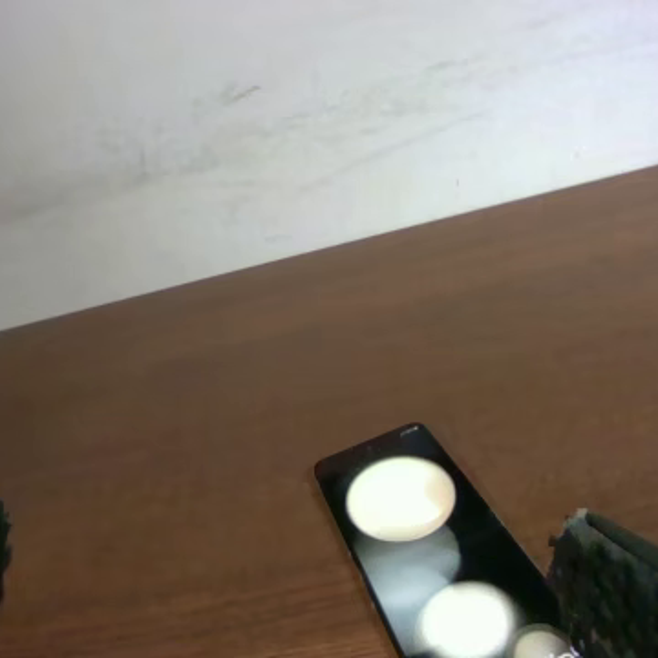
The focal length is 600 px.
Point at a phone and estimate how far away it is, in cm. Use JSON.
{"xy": [465, 600], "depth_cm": 25.8}
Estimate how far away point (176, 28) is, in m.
0.524
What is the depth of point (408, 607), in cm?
26.3
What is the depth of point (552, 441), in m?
0.323
